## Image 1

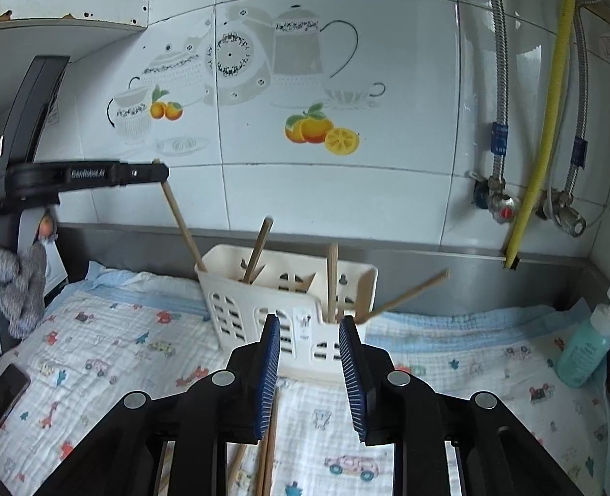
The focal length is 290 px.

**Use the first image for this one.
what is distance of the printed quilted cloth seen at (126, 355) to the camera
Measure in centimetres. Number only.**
35.7

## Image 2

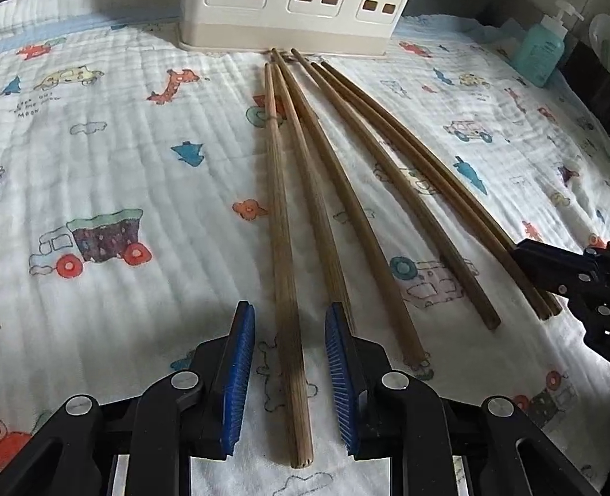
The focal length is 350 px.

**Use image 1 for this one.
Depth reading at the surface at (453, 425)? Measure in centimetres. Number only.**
6.2

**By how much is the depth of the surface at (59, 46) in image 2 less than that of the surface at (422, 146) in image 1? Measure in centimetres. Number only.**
15.6

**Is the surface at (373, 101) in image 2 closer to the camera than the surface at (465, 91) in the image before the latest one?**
yep

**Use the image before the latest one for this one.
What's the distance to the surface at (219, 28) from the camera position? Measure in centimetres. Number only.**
31.4

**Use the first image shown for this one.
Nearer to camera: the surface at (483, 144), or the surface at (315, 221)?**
surface at (483, 144)

